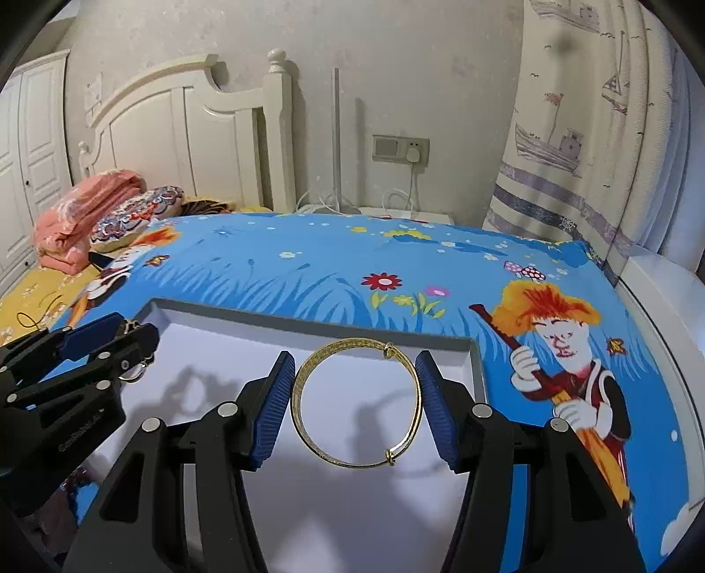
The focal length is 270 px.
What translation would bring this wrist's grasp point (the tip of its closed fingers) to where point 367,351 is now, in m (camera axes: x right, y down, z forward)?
(0.008, 0.008, 0.070)

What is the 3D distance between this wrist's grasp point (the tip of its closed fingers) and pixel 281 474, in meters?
0.09

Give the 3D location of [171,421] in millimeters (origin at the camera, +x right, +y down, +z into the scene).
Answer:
(-134, 95, 149)

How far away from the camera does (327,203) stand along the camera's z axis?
90.4cm

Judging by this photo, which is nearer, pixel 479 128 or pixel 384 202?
pixel 479 128

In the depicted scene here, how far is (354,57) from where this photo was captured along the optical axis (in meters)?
0.59

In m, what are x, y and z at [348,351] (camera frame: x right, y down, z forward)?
(-0.005, 0.044, 0.200)

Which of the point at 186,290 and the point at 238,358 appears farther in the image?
the point at 186,290

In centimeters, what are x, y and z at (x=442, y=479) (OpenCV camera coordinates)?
(5.2, 11.1, 12.7)

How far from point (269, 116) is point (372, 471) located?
897 millimetres

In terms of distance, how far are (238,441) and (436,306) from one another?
0.22 m

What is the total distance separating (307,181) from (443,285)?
739mm

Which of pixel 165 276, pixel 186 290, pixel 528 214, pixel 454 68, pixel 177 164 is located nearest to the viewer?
pixel 186 290

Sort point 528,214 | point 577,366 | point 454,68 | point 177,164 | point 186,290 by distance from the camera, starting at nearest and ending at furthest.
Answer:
point 577,366, point 186,290, point 528,214, point 454,68, point 177,164

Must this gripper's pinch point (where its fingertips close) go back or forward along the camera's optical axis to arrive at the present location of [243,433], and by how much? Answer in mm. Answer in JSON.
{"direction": "back", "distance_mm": 63}

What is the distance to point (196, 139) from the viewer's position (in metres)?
0.78

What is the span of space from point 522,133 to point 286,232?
21.07 inches

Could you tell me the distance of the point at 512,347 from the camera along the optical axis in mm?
209

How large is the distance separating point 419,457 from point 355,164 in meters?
0.84

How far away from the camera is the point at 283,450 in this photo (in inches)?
5.65

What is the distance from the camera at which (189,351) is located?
7.91 inches

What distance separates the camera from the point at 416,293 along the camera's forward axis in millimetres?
271

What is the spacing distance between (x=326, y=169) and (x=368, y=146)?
160 mm

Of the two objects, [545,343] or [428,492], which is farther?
[545,343]

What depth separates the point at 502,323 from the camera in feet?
0.77

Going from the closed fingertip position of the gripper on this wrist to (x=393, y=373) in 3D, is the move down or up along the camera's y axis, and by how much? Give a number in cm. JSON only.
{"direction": "down", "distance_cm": 2.3}

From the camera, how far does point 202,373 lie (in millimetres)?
185
